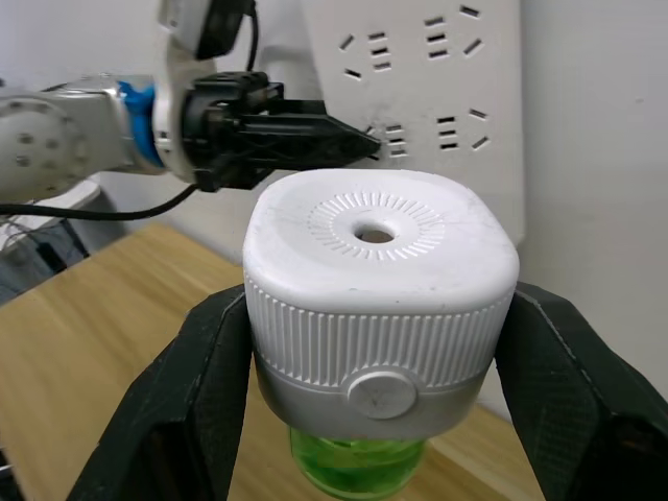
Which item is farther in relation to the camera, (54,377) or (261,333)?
(54,377)

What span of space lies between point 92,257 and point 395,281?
0.651m

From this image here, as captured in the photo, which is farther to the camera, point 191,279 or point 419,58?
point 191,279

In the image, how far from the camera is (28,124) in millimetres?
211

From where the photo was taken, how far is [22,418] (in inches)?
15.57

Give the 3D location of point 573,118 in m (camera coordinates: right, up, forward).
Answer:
(0.114, 0.062, 0.192)

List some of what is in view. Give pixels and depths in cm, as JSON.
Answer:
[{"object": "green liquid bottle", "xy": [355, 463], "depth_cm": 9.8}]

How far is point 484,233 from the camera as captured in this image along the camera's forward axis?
8.7 cm

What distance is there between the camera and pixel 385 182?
0.110 metres

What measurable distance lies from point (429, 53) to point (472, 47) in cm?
1.9

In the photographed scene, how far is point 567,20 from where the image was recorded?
174mm

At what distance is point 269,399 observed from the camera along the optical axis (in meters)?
0.090

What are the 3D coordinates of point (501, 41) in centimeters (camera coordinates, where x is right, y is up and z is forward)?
(7.0, 8.7, 16.7)

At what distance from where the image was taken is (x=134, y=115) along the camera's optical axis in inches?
9.00

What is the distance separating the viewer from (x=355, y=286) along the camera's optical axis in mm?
70

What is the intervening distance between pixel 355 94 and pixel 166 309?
39.1cm

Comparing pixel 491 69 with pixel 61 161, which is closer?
pixel 491 69

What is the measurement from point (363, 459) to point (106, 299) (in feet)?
1.722
